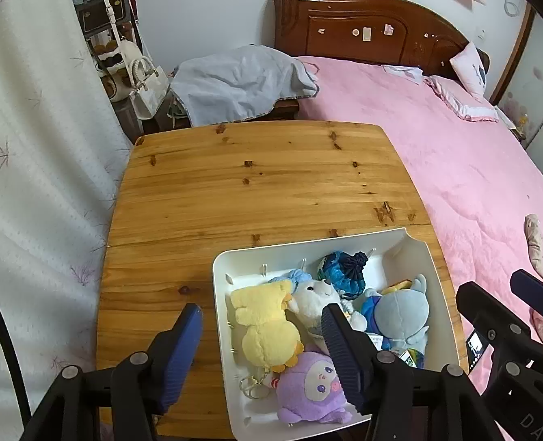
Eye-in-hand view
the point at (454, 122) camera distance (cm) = 96
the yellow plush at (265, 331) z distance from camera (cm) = 28
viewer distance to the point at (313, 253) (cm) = 35
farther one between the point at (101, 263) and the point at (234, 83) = point at (234, 83)
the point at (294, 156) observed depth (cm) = 53
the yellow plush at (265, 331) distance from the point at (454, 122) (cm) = 135
